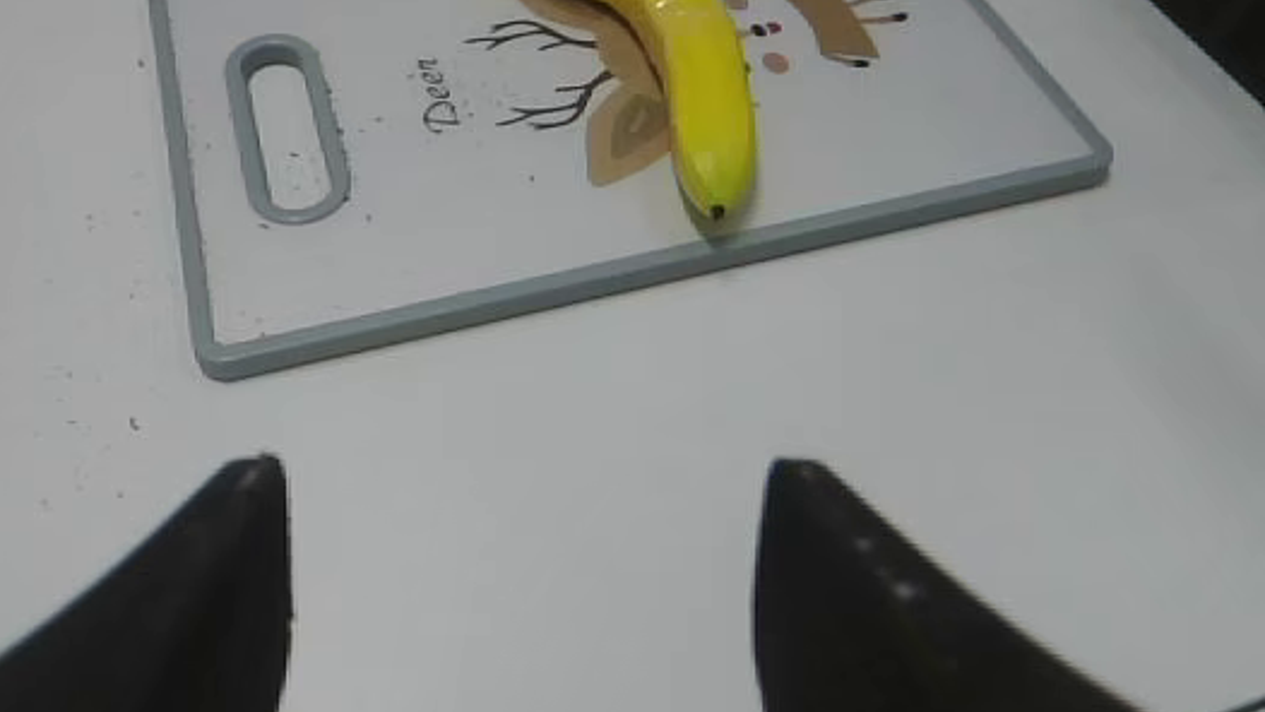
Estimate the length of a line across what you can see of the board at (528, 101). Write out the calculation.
Actual size ~ 36.2 cm
Edge pixels: (174, 182), (981, 0)
Size in the image = sqrt((981 - 174)**2 + (182 - 0)**2) = 827 px
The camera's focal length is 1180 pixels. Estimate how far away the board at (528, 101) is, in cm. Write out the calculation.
Depth = focal length * actual size / size in the image = 1180 * 36.2 / 827 = 51.7 cm
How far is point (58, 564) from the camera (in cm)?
36.8
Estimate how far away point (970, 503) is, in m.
0.385
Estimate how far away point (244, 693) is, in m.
0.102
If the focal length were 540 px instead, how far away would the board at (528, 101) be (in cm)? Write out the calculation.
Depth = focal length * actual size / size in the image = 540 * 36.2 / 827 = 23.6 cm
